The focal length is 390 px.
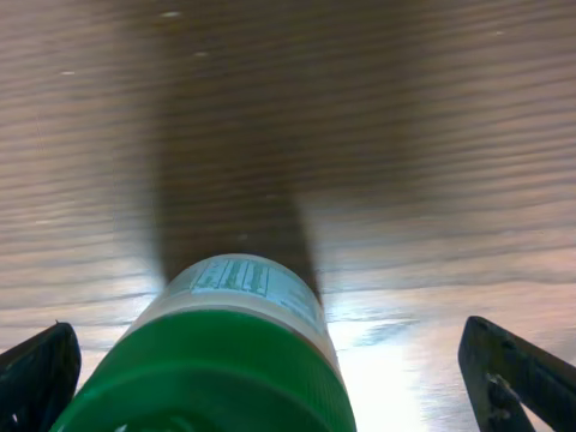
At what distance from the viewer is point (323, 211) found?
0.150 meters

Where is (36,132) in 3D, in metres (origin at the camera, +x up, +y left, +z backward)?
(0.033, 0.098, -0.145)

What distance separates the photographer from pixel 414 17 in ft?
0.469

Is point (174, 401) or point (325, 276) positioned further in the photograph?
point (325, 276)

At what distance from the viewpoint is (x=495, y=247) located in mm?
153

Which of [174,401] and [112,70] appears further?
[112,70]

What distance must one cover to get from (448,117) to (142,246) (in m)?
0.126

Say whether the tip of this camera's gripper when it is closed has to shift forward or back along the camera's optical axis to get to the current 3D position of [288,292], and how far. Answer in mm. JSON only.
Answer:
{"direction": "forward", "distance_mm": 27}

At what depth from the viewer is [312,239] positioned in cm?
15.1

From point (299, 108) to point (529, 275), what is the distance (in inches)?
4.28

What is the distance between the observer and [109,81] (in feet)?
0.469

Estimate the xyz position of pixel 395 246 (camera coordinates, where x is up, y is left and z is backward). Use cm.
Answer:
(-1.2, -4.1, -15.2)

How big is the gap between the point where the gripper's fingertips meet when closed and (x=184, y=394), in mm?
31

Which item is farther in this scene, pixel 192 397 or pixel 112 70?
pixel 112 70

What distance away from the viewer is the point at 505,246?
0.153 m

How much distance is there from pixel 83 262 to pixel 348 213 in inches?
4.20

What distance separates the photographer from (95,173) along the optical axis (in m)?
0.147

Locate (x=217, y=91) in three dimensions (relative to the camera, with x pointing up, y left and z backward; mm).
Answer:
(47, 27, -144)

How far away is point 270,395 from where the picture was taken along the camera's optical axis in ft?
0.226

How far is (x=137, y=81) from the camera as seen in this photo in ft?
0.470

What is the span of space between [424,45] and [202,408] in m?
0.139

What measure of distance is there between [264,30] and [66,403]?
13.3 centimetres

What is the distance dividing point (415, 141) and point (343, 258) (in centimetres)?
5.2

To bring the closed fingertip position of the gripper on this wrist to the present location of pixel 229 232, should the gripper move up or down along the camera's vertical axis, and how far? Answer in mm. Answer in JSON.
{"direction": "up", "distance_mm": 28}

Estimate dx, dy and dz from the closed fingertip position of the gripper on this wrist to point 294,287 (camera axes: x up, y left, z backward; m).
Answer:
(0.010, -0.008, -0.037)
